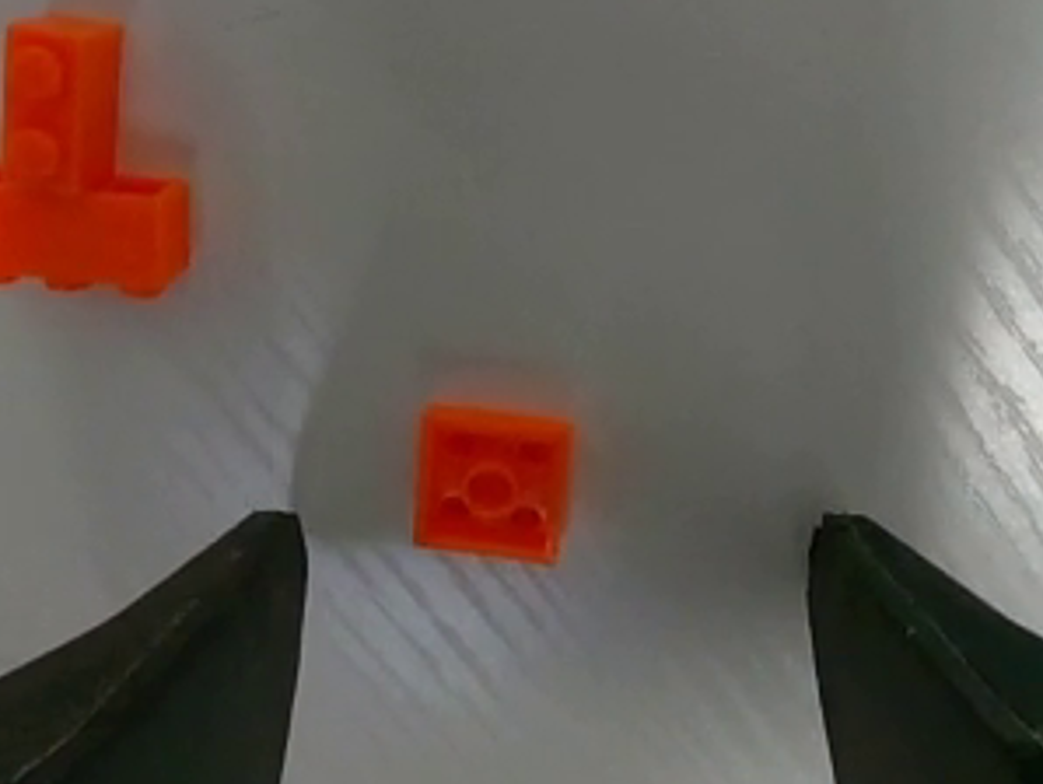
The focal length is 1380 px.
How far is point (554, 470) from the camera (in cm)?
14.8
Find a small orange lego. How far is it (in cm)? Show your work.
Location: (495, 467)
Edges: (419, 475), (568, 491)
Size in pixels = √((568 - 419)² + (491 - 475)²) = 150 px
Physical size ≈ 1.6 cm
Distance from the camera = focal length × physical size / size in pixels = 1380 × 1.6 / 150 = 14.7 cm
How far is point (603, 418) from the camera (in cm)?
14.8
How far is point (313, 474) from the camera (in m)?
0.153
